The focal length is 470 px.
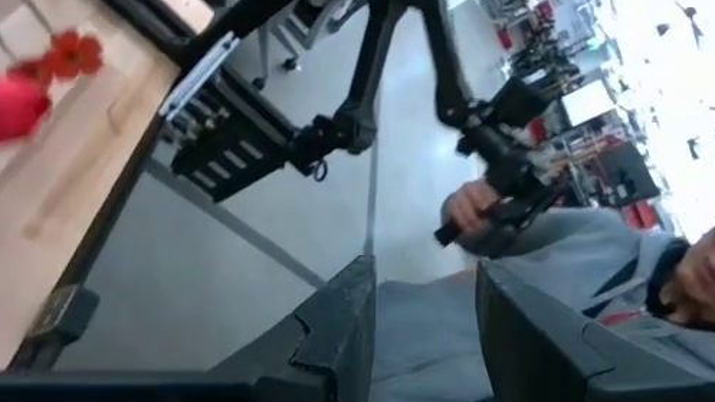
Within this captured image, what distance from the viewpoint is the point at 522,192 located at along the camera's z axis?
0.62 m

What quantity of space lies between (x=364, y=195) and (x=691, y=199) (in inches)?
129.89

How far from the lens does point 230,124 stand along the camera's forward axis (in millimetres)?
810

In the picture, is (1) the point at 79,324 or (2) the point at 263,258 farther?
(2) the point at 263,258

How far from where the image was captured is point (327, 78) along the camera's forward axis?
9.840 ft

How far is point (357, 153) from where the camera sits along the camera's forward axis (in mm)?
842

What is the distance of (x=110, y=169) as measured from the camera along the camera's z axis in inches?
22.74

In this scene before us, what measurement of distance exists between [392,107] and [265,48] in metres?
1.41

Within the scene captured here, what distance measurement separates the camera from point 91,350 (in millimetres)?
1280

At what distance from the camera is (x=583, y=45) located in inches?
189.67

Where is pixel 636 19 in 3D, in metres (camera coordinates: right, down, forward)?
(2.761, -1.794, 4.389)

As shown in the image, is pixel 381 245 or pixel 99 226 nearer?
pixel 99 226

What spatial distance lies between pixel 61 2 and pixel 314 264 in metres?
1.65

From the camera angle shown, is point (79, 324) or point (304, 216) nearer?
point (79, 324)

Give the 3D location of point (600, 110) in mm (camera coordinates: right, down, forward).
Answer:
(2574, -959, 4741)

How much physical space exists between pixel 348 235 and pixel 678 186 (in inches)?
138.05

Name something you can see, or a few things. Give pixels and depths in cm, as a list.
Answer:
- person [617,284]: 58.9 cm

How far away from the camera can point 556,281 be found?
1.981 ft
